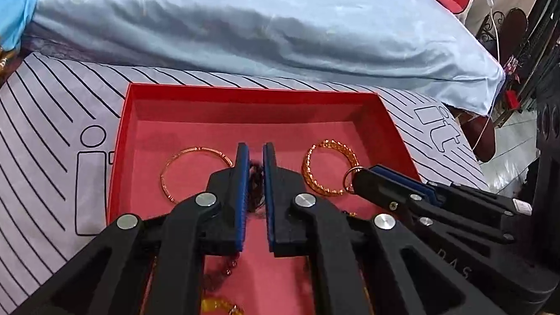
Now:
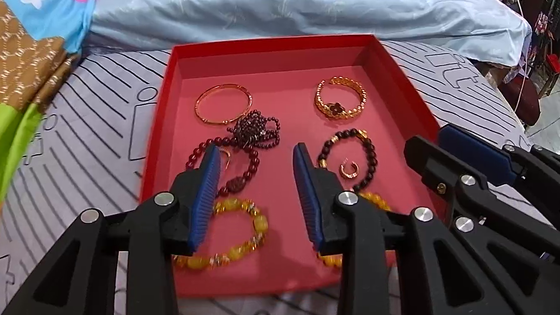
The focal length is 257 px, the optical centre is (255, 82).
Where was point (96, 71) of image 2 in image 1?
[31, 85]
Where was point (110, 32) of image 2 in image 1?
[55, 25]
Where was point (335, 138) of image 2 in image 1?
hidden
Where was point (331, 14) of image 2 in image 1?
[319, 43]
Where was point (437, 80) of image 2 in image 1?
[426, 142]
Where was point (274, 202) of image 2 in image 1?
[256, 299]
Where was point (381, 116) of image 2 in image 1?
hidden
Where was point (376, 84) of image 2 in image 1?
[369, 149]
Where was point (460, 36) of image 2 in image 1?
[442, 79]
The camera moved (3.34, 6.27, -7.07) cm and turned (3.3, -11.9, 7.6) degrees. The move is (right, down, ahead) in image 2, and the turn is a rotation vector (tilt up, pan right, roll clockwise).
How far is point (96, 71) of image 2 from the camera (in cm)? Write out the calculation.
Match in image 1: (31, 85)
Lens distortion: too large to triangulate
Depth by eye ≈ 32.2 cm
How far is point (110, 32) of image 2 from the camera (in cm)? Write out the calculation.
Match in image 1: (55, 25)
Lens distortion: too large to triangulate
Depth by eye ≈ 40.6 cm
